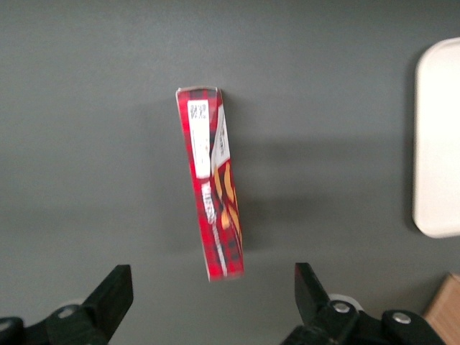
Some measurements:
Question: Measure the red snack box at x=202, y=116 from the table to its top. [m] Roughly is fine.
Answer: roughly 0.11 meters

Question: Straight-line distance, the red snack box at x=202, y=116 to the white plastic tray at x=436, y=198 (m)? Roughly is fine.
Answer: roughly 0.36 meters

